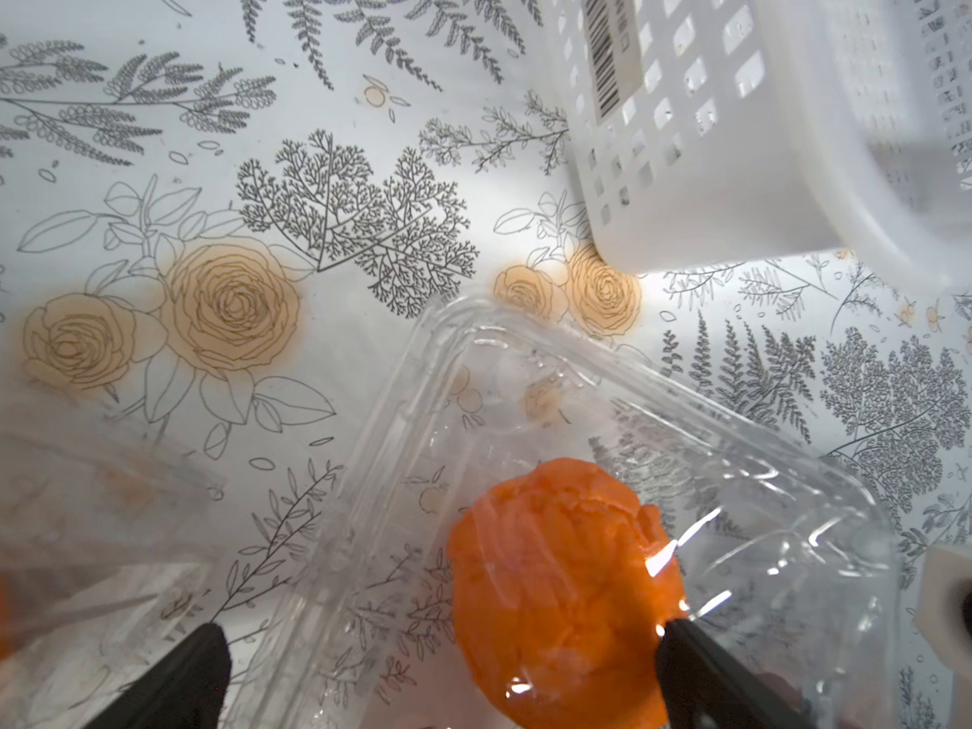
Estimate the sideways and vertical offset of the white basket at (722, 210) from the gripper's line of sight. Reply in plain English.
You point straight at the white basket at (722, 210) after moving 7.6 centimetres right and 7.4 centimetres up.

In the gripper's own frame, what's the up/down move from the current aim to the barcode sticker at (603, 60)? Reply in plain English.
The TCP, moving up or down in the tool frame to center on the barcode sticker at (603, 60), needs to go 11.3 centimetres up.

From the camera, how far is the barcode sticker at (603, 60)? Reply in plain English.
The scene depth at the barcode sticker at (603, 60) is 14.7 centimetres.

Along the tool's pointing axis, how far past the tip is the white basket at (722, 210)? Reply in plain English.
Depth-wise, along the approach, the white basket at (722, 210) lies in front of the fingers by 6.4 centimetres.

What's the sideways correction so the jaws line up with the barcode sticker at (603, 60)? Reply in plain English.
The left/right displacement of the barcode sticker at (603, 60) relative to the tool tip is 5.5 centimetres right.

